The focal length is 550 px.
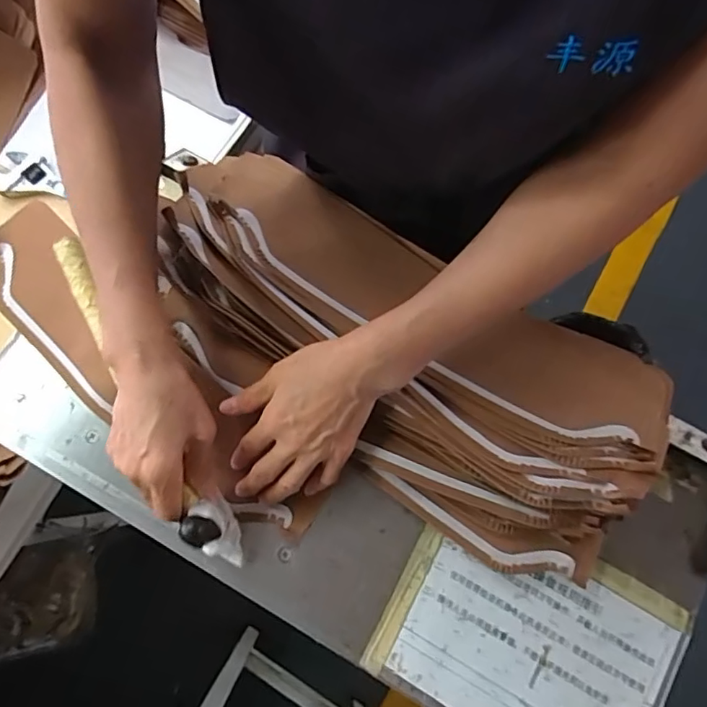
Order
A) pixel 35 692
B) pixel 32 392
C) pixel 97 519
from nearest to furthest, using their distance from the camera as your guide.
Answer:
pixel 32 392 → pixel 97 519 → pixel 35 692

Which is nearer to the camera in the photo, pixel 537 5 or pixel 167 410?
pixel 537 5

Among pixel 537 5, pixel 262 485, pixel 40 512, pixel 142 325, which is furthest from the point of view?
pixel 40 512

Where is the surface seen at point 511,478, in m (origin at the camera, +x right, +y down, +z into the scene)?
(0.118, 0.094, 0.412)

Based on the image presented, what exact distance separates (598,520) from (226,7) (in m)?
0.433

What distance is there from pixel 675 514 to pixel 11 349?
60.5 cm

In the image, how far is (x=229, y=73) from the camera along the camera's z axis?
1.140 feet

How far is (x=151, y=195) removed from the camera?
1.310 feet

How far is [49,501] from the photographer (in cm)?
72.5

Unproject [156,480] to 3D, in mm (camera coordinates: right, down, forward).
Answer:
(-135, 87, 377)

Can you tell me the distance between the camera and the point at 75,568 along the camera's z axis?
89.2 centimetres

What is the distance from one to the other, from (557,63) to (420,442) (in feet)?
0.911

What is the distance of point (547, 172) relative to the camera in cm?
35.2

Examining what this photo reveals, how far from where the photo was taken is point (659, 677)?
0.446 m

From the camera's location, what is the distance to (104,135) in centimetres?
36.1

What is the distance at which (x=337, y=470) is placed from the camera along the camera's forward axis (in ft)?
1.415

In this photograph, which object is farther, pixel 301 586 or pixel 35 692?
pixel 35 692

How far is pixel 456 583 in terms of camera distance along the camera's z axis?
1.499 feet

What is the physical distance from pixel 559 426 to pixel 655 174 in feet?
0.675

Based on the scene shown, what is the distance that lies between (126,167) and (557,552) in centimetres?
43.6

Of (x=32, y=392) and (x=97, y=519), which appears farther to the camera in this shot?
(x=97, y=519)

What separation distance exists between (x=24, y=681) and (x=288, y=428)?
4.313ft

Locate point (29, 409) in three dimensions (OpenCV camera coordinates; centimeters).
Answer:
(-28.7, 4.9, 48.5)
